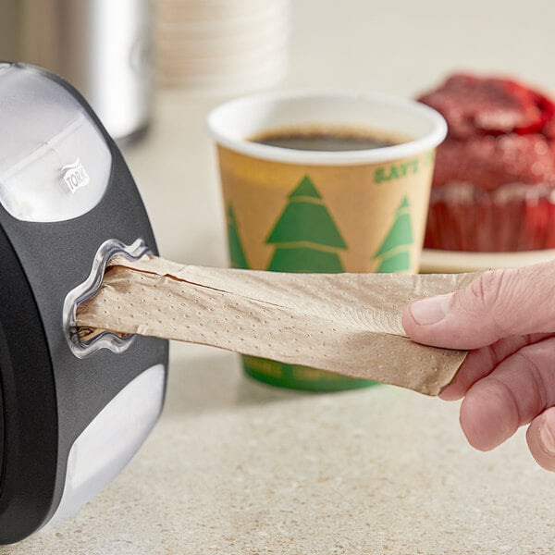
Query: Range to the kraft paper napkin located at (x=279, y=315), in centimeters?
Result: Roughly 44 cm from the viewpoint.
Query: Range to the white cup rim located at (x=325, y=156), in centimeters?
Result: Roughly 53 cm from the viewpoint.
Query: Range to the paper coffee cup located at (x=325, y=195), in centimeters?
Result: Roughly 53 cm from the viewpoint.
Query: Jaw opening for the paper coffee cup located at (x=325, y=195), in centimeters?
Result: Somewhere near 7 cm.
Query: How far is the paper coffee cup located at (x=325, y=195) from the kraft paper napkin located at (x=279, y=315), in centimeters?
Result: Close to 10 cm.
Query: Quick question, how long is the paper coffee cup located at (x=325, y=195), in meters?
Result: close to 0.10 m
